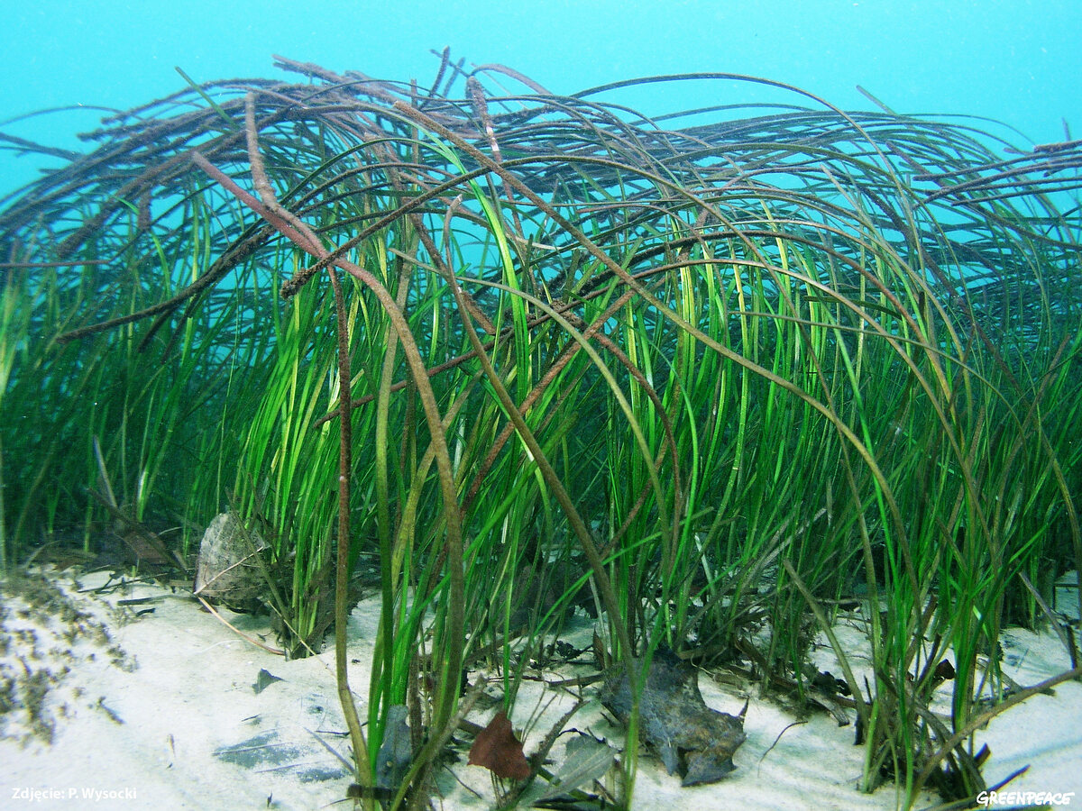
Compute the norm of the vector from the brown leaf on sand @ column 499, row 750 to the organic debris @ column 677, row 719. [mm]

128mm.

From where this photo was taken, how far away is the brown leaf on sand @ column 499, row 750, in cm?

37.3cm.

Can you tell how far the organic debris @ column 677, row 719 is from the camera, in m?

0.436m.

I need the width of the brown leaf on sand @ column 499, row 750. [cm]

3.4cm.

